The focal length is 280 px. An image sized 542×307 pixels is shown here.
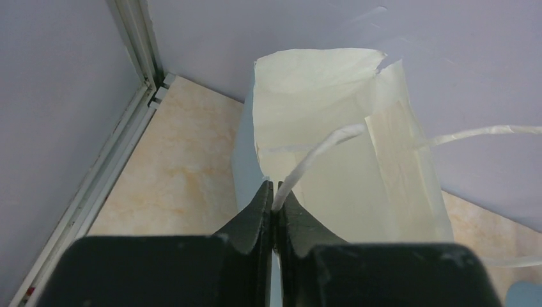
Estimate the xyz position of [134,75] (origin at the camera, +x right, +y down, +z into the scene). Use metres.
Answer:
(-0.225, -0.124, 0.437)

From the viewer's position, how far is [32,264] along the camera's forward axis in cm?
35.2

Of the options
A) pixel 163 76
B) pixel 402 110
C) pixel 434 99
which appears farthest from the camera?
pixel 163 76

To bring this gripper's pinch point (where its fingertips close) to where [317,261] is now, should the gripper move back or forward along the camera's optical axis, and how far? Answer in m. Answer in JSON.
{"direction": "back", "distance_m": 0.117}

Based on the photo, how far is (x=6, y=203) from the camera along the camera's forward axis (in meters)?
0.285

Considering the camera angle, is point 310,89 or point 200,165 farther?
point 200,165

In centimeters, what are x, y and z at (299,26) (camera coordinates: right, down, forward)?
(2.6, -13.8, 29.9)

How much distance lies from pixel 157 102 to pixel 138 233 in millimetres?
210

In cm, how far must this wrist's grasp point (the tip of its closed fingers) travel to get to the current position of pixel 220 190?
28.8

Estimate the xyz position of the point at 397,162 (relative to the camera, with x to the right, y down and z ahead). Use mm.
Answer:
(98, 7, 220)

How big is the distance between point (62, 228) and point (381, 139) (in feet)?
1.360

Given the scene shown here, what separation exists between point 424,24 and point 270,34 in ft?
0.531

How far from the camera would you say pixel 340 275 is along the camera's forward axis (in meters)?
0.031

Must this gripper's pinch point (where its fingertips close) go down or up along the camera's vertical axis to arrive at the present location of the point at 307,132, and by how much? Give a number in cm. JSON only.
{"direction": "up", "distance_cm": 3.8}

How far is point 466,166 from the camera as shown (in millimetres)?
439

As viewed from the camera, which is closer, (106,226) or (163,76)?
(106,226)

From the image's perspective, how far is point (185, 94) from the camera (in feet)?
1.481

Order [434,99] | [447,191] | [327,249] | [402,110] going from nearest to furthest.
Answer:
[327,249] → [402,110] → [434,99] → [447,191]

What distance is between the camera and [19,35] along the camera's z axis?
0.224 m

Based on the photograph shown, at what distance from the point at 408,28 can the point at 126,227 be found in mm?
415

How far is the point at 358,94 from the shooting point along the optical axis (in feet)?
0.779

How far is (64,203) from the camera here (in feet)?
1.239

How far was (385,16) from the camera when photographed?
0.257 meters

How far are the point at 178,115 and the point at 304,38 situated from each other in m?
0.237

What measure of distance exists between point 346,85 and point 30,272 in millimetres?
439

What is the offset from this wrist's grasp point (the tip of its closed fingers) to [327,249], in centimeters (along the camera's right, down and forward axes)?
(0.6, -0.8, -11.7)
